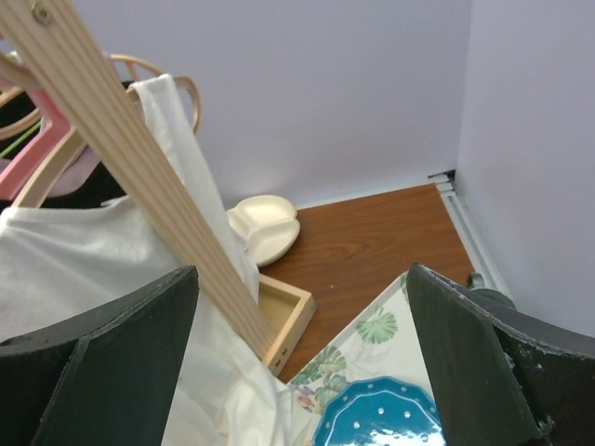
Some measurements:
| forward gap from the gripper tips along the approach axis to the white garment @ (67, 260) (metres) | 0.083 |
| required lateral move for the white garment @ (67, 260) | left |
